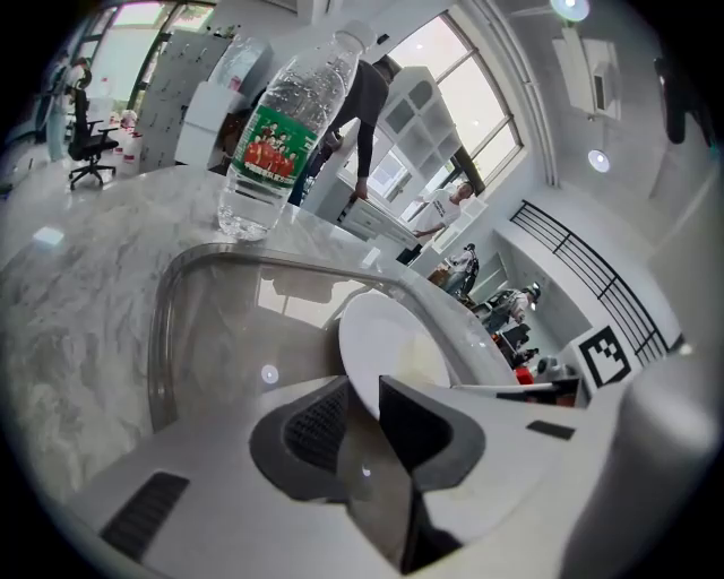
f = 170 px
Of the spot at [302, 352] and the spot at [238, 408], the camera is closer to the spot at [238, 408].
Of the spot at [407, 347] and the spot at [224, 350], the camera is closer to the spot at [224, 350].
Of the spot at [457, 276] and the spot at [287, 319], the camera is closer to the spot at [287, 319].
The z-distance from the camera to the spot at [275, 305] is 0.13 m.
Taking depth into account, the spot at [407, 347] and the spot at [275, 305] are 0.14 m apart.
